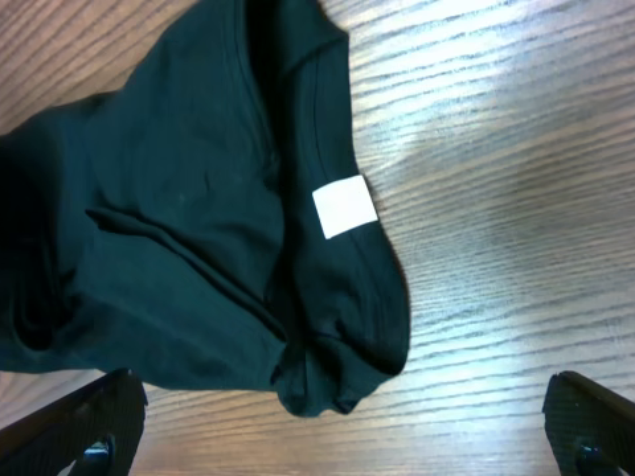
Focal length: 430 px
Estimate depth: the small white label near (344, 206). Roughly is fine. Looks like 23 cm.
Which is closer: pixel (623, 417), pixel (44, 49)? Looks like pixel (623, 417).
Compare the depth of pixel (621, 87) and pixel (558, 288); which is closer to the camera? The closer one is pixel (621, 87).
